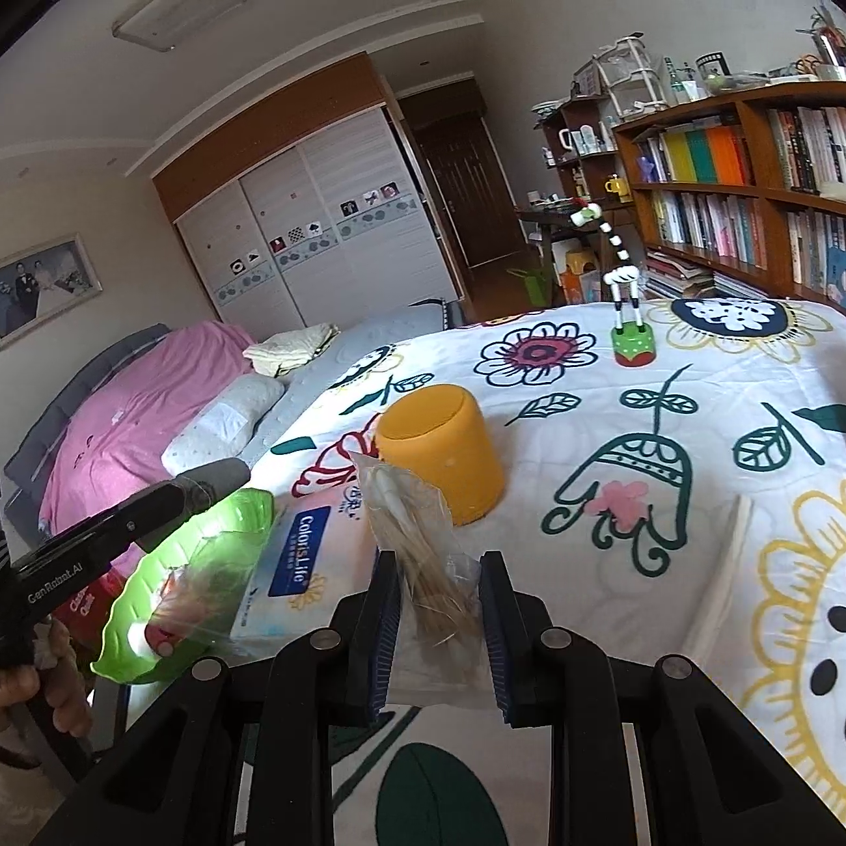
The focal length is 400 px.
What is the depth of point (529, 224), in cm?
428.7
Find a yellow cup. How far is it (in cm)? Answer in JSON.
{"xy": [432, 433], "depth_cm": 23.3}
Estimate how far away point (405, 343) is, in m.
0.654
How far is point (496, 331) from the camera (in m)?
0.536
